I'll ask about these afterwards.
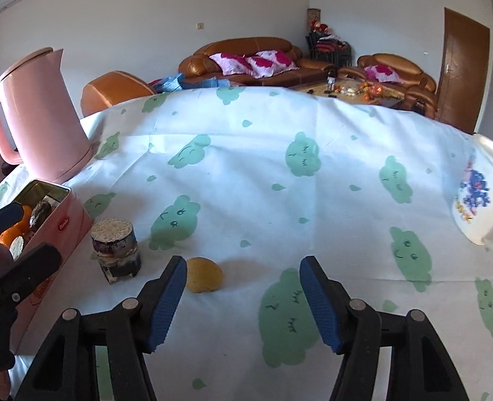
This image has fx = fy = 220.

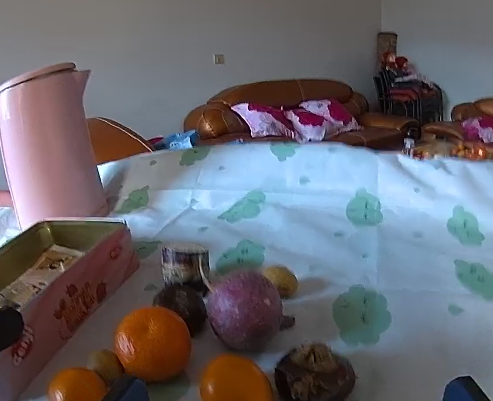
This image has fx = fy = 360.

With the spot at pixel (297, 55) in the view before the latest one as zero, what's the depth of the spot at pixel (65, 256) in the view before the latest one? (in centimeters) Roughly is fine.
Estimated -273 cm.
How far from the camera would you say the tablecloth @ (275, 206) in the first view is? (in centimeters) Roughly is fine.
It's about 21 cm away.
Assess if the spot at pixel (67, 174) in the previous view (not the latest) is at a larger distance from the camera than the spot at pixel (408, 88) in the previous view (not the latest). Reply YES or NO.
NO.
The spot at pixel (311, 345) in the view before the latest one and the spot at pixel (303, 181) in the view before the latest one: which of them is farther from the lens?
Probably the spot at pixel (303, 181) in the view before the latest one.
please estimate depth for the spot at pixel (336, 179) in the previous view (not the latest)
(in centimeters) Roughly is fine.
About 23 cm from the camera.
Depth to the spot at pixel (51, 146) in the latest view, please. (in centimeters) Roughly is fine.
Roughly 41 cm from the viewpoint.
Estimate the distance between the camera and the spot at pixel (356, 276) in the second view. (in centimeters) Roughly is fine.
Around 28 cm.
